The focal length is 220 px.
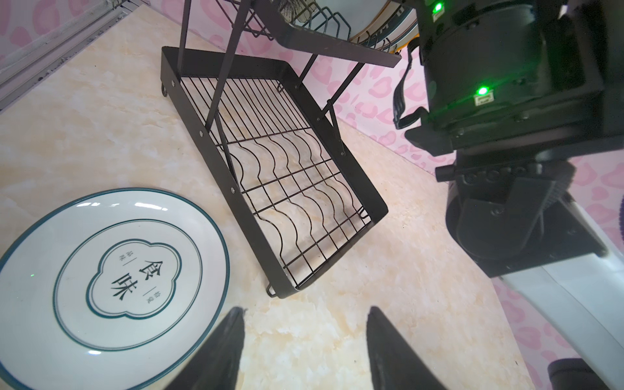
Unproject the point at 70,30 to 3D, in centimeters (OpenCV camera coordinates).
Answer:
(-41.5, -27.4, 38.7)

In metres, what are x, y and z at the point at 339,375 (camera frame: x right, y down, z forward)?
(0.052, 0.247, 0.317)

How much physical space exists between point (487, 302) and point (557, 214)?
681 mm

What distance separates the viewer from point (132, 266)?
25.1cm

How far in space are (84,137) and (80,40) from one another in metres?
0.205

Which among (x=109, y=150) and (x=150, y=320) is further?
(x=109, y=150)

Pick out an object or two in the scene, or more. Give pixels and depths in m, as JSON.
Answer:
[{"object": "white plate", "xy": [111, 270], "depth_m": 0.240}]

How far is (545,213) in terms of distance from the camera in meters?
0.122

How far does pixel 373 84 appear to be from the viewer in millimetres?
619

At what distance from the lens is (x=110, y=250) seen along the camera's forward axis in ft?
0.809

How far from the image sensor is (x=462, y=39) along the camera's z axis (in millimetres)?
120

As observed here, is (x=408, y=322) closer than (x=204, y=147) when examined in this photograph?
No

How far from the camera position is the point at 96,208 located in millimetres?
251

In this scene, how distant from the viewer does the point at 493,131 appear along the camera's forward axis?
0.126 m

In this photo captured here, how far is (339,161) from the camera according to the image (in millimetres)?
501

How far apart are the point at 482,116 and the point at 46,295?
1.243 ft

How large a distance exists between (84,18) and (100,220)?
1.377 ft

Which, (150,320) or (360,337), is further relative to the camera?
(360,337)
